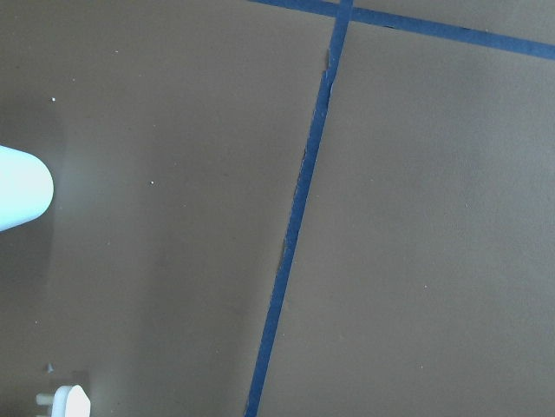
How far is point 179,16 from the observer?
31.4cm

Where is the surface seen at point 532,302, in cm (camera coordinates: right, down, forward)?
(19.3, 7.3, 30.4)

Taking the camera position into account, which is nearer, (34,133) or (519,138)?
(519,138)

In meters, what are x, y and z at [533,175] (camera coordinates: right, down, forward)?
(0.190, -0.023, 0.297)

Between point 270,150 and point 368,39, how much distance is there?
0.364ft

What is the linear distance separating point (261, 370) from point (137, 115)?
0.753 feet

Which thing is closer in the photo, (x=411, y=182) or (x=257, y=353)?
(x=411, y=182)

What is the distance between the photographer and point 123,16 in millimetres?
318

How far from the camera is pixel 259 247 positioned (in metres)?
0.321

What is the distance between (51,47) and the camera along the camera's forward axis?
32.5 cm

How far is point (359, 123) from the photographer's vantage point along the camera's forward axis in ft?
1.006

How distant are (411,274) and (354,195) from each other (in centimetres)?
7.6

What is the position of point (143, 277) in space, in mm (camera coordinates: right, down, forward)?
(-112, 58, 332)

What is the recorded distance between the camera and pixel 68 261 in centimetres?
33.7

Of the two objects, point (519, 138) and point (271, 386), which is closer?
point (519, 138)

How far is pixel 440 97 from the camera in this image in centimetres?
30.0

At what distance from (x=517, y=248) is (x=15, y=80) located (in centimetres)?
42.2

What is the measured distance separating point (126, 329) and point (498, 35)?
1.217 ft

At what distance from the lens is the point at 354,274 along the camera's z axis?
0.315 m

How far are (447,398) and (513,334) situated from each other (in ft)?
0.235

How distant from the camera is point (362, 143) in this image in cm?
30.8
